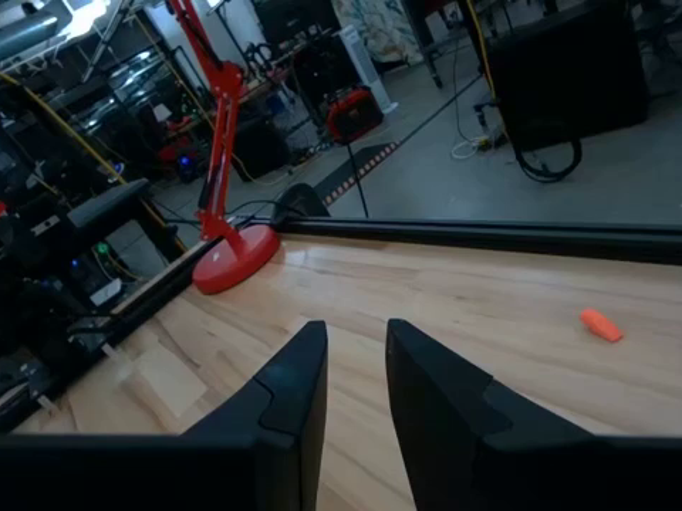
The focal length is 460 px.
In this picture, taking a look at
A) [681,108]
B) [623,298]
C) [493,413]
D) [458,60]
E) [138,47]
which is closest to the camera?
[493,413]

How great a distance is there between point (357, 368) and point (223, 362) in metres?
0.181

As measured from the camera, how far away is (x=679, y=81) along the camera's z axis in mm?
2253

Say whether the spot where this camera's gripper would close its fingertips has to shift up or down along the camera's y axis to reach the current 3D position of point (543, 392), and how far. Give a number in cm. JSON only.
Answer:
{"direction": "down", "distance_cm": 6.3}

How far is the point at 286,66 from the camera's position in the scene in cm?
420.4

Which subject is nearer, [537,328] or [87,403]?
[537,328]

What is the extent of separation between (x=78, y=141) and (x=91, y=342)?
931mm

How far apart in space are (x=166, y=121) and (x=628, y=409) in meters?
5.517

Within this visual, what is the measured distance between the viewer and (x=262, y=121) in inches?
168.22

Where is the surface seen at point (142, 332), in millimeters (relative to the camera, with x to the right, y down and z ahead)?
(-301, 117, 680)

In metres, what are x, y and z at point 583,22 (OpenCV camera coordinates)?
(1.011, -0.979, 1.972)

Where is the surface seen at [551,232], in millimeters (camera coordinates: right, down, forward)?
(167, -19, 375)

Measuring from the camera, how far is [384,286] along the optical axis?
463 millimetres

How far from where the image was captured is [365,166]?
3.438 m

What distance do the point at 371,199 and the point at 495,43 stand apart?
1.105m

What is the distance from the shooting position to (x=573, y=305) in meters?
0.326

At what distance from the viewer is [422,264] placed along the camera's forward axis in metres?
0.463

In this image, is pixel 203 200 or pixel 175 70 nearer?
pixel 203 200

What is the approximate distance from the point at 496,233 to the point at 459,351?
0.126m

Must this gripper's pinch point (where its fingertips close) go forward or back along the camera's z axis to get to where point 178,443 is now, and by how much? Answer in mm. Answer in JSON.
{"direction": "back", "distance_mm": 75}

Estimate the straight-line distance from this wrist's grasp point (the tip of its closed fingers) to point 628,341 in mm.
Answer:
242

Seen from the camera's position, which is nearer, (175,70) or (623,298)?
(623,298)

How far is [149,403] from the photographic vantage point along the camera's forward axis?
0.491 metres

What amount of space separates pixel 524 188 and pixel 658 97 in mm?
797

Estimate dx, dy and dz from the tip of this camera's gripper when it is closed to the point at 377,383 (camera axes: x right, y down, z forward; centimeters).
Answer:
(2.3, 7.9, 24.4)

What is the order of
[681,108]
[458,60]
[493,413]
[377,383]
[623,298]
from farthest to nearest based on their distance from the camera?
1. [458,60]
2. [681,108]
3. [377,383]
4. [623,298]
5. [493,413]

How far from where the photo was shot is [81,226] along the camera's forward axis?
101.8cm
